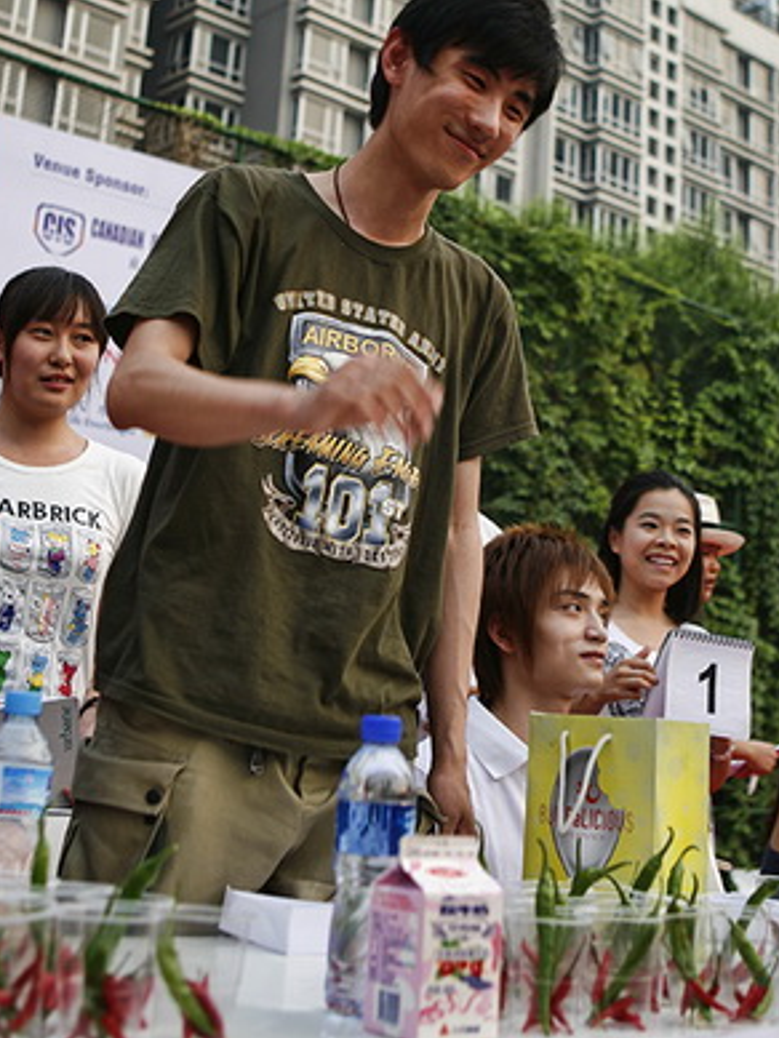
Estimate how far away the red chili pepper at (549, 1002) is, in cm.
136.7
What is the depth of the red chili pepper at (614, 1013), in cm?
142.3
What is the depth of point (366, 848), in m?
1.444
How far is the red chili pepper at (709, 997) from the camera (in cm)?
147.8
